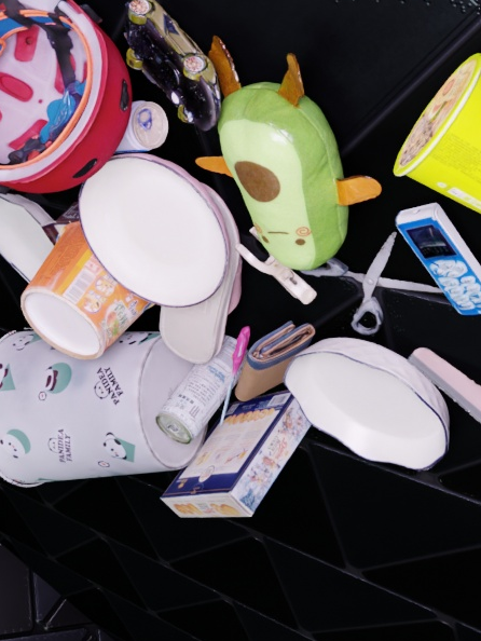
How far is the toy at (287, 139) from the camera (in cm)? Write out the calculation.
Edges: (212, 38), (345, 240)
True size across the line of sight ~ 22.8 cm
Apparent size = sqrt((345 - 212)**2 + (240 - 38)**2) = 242 px
Focal length ~ 990 px
Distance = focal length * true size / apparent size = 990 * 22.8 / 242 = 93.3 cm
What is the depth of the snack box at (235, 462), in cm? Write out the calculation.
Edges: (289, 392), (189, 518)
True size across the line of sight ~ 21.2 cm
Apparent size = sqrt((289 - 189)**2 + (518 - 392)**2) = 161 px
Distance = focal length * true size / apparent size = 990 * 21.2 / 161 = 130.4 cm
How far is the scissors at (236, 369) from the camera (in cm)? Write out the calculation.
Edges: (247, 326), (219, 424)
True size across the line of sight ~ 12.7 cm
Apparent size = sqrt((247 - 219)**2 + (424 - 326)**2) = 102 px
Distance = focal length * true size / apparent size = 990 * 12.7 / 102 = 123.3 cm
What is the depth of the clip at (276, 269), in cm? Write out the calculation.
Edges: (238, 243), (314, 299)
True size across the line of sight ~ 10.4 cm
Apparent size = sqrt((314 - 238)**2 + (299 - 243)**2) = 94 px
Distance = focal length * true size / apparent size = 990 * 10.4 / 94 = 109.5 cm
